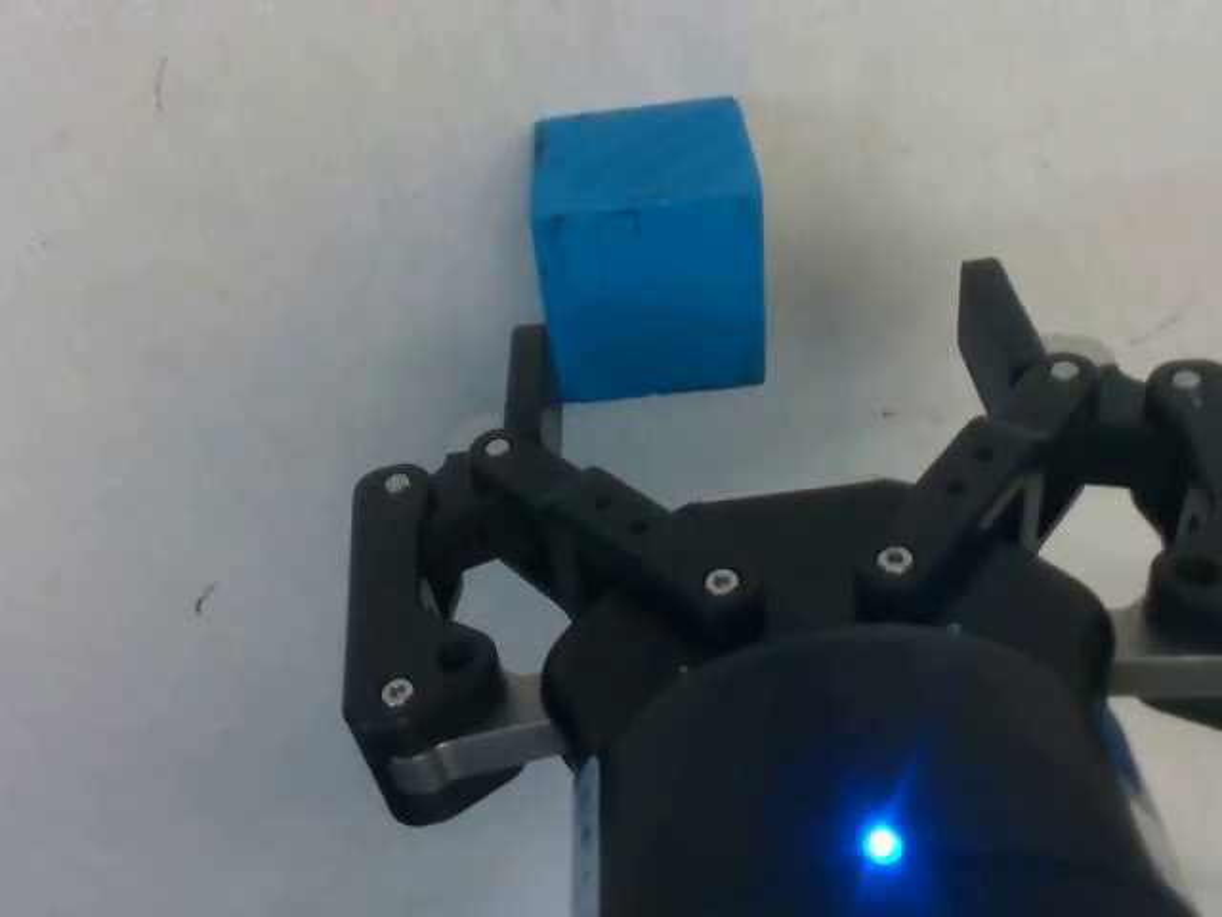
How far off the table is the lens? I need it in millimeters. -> Roughly 266 millimetres
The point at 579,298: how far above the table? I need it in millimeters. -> Roughly 51 millimetres
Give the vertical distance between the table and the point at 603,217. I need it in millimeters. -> Roughly 50 millimetres
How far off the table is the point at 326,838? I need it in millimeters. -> Roughly 0 millimetres
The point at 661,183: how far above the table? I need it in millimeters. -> Roughly 41 millimetres
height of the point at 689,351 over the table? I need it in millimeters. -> Roughly 51 millimetres
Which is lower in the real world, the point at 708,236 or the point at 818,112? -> The point at 818,112
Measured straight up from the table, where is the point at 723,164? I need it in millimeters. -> Roughly 36 millimetres
